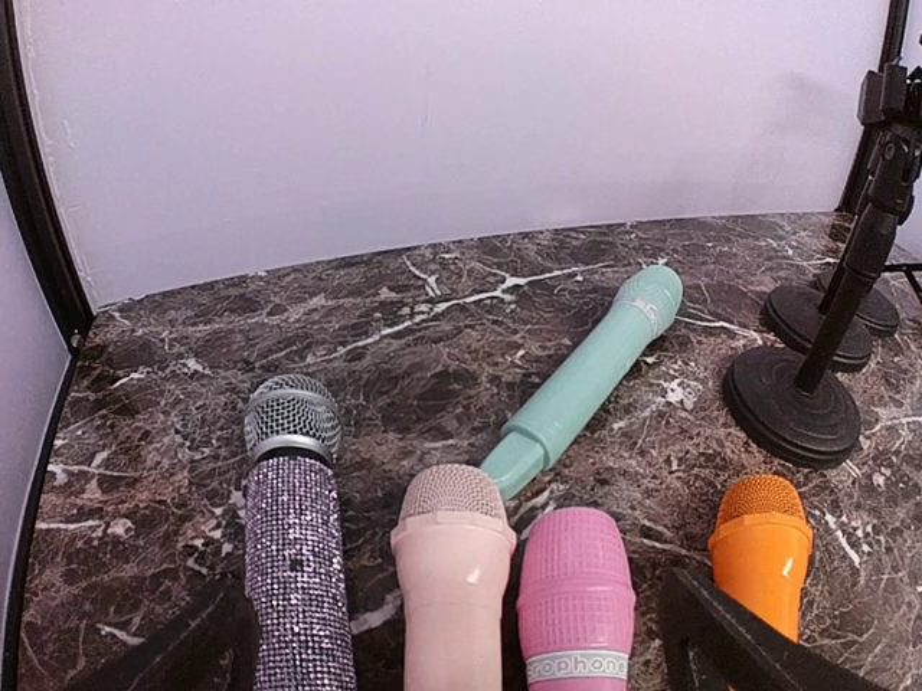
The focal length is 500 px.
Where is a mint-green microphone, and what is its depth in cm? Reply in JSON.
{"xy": [542, 431], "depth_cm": 23.2}
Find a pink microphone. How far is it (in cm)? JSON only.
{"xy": [574, 593], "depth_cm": 15.3}
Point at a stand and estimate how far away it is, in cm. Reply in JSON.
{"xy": [785, 399], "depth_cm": 26.5}
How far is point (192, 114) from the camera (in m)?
0.335
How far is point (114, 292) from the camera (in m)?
0.394
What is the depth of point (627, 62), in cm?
43.2
